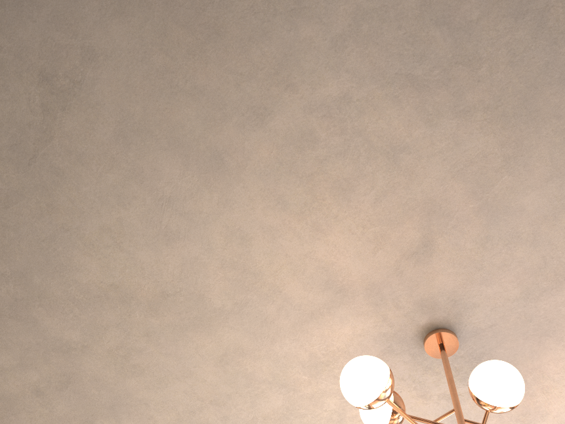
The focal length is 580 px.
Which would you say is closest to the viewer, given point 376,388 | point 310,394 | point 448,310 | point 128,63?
point 376,388

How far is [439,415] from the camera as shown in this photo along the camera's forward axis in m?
3.17

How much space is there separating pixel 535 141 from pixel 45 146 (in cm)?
215

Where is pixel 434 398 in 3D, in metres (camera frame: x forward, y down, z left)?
(3.12, 1.02, -0.84)

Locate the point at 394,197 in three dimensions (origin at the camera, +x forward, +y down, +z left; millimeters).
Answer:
(2657, -64, -502)

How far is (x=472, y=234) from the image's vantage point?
270 centimetres

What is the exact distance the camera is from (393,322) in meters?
2.94

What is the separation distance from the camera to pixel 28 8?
244 cm

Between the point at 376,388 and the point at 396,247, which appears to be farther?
the point at 396,247

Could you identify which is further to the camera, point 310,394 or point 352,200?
point 310,394

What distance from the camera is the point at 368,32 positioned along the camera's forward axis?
238cm

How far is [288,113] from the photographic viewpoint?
2538 mm

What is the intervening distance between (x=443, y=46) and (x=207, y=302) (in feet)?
5.31

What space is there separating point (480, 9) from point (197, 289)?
5.78 ft

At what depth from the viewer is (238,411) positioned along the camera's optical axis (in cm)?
328

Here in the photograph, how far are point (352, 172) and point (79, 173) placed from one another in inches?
49.9

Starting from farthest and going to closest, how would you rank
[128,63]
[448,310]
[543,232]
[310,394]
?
[310,394] → [448,310] → [543,232] → [128,63]

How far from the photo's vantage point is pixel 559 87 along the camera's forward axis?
2.41 m

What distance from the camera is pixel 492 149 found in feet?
8.32

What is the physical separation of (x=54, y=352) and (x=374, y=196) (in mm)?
1992

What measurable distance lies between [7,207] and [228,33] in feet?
4.55

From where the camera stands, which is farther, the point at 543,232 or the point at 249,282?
the point at 249,282

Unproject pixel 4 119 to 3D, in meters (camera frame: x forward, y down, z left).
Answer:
(2.64, -0.42, 1.25)
